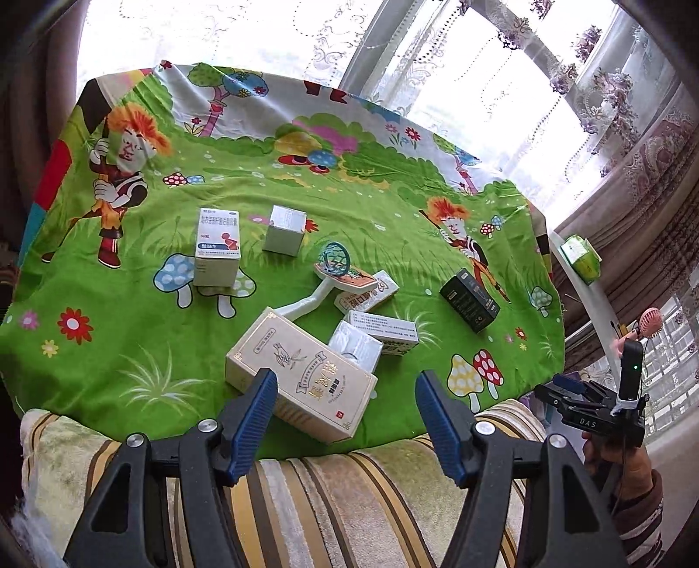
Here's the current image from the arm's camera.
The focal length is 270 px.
Q1. Is pixel (541, 381) nearer to the point the photo was taken from than pixel (303, 365)? Write 1 for yes and 0 for no.
A1. 0

Q2. what depth is pixel (385, 119) at
In mm, please. Roughly is fine.
A2. approx. 515 mm

Q3. Say the depth of pixel (463, 465). In mm, please. Roughly is fine.
A3. approx. 63 mm

Q4. Do you think pixel (290, 182) or pixel (402, 382) is closer to the camera?
A4. pixel (402, 382)

Q5. Estimate the distance from the camera to pixel (304, 126). In mm, please. Roughly is fine.
A5. approx. 439 mm

Q6. Taking depth into account, what's the distance between pixel (402, 382) and pixel (303, 365) in mm? Roughly is fine.
A6. approx. 126 mm

